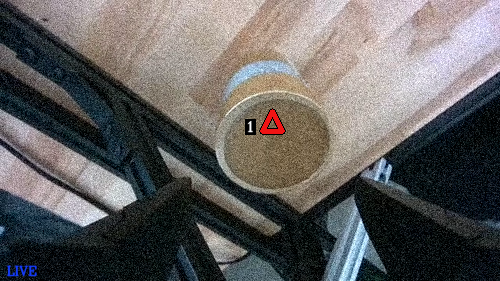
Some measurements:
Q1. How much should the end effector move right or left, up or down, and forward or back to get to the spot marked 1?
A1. 0.001 m to the left, then 0.025 m up, then 0.015 m forward

